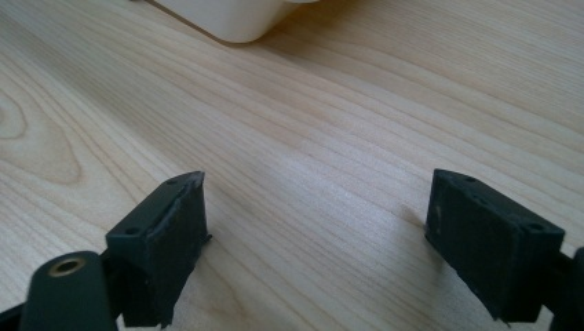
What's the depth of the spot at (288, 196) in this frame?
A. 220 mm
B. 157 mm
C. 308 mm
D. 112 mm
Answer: D
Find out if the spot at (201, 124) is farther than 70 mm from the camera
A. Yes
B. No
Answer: A
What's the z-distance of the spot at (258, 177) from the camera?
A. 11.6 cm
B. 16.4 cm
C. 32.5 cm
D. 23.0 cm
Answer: A
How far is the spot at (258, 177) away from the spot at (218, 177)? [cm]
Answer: 1.5 cm
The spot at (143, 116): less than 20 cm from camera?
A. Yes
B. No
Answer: A
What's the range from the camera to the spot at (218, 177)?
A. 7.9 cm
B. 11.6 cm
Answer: B
